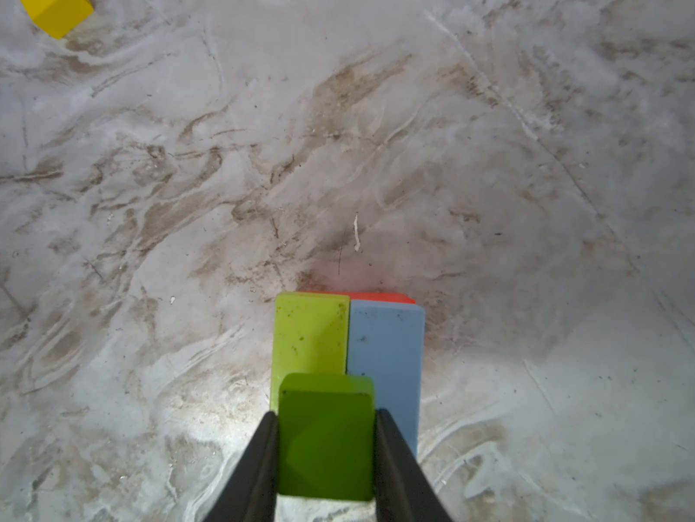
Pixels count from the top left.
What distance is the dark green block seen at column 325, row 447 from the camera at? Measure in cm.
8.6 cm

How far is the surface at column 38, row 282 from where the picture was taken? Measure in cm.
16.2 cm

Is the surface at column 286, row 124 nearer than 10 cm to the camera or not? Yes or no?
no

Give me the range from the camera to the surface at column 502, row 233. Measure in cm.
15.9 cm

